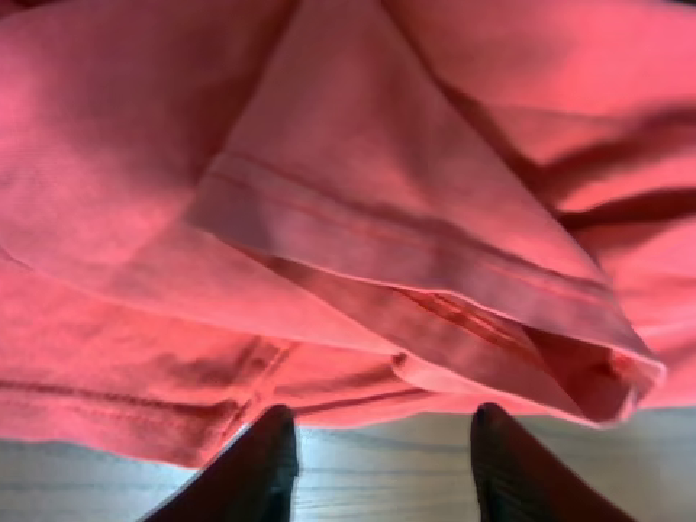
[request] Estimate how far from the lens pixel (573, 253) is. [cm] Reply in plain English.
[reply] 14.3 cm, roughly.
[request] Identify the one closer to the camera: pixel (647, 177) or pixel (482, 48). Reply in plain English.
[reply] It's pixel (482, 48).
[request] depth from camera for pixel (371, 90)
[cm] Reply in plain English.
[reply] Close to 12.3 cm.
